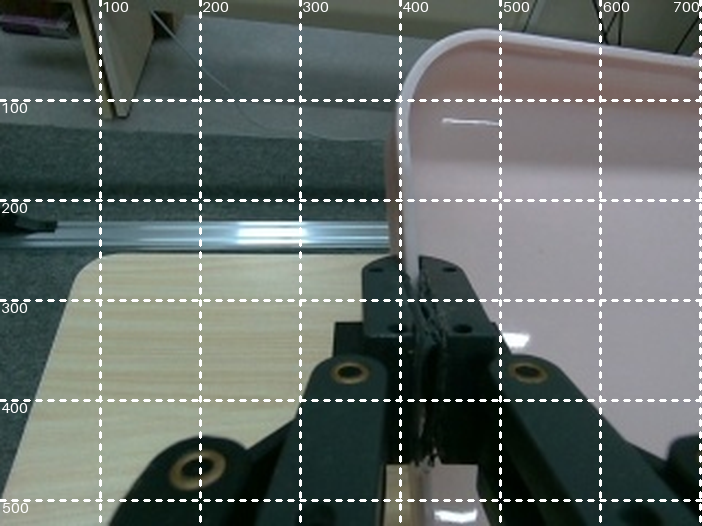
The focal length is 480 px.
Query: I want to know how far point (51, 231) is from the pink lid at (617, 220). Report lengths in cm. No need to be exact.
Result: Approx. 123 cm
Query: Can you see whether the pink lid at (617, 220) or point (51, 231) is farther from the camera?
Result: Point (51, 231)
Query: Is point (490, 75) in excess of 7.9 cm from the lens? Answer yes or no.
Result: Yes
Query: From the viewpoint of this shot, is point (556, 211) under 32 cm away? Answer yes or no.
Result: Yes
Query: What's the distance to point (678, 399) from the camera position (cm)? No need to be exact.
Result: Approx. 17 cm
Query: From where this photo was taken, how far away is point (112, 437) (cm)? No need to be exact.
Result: Approx. 25 cm
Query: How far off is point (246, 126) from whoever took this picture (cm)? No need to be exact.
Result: Approx. 153 cm
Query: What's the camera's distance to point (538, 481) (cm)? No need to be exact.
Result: Approx. 5 cm
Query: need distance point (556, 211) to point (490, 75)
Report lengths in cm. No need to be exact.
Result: Approx. 6 cm
